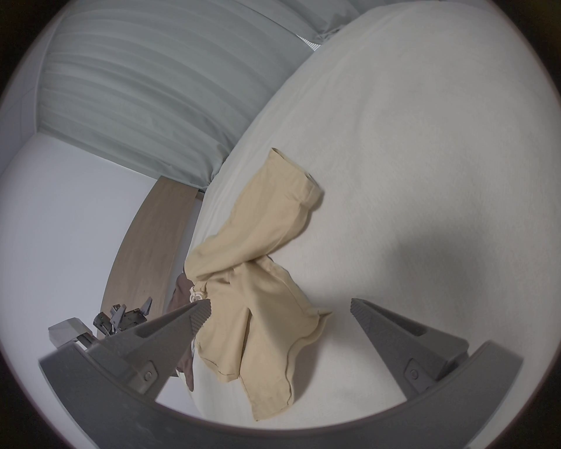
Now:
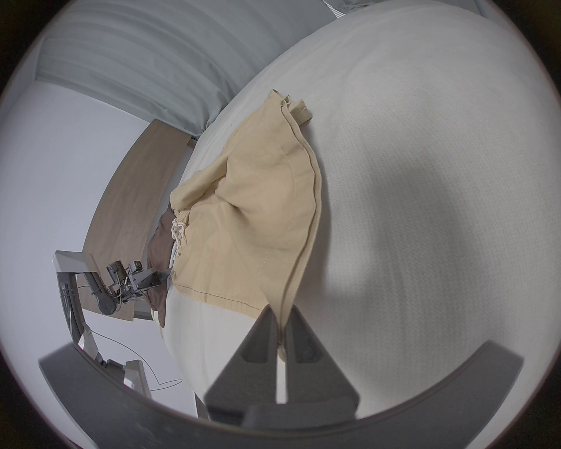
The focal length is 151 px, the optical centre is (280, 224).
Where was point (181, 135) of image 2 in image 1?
[189, 189]
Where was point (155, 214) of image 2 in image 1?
[171, 270]
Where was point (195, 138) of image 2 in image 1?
[202, 190]
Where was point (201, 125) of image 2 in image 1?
[206, 178]
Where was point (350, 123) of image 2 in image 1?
[378, 210]
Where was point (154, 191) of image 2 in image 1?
[168, 248]
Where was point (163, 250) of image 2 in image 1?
hidden
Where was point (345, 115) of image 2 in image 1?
[369, 197]
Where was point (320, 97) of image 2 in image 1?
[330, 163]
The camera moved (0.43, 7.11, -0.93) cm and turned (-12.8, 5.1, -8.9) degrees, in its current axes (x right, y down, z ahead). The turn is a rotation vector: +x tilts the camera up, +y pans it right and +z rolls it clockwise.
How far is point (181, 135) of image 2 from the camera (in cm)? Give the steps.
In image 1: (189, 189)
Lens distortion: too large to triangulate
Estimated depth ≈ 107.7 cm
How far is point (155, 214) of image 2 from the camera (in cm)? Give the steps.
In image 1: (171, 270)
Lens distortion: too large to triangulate
Estimated depth ≈ 83.7 cm
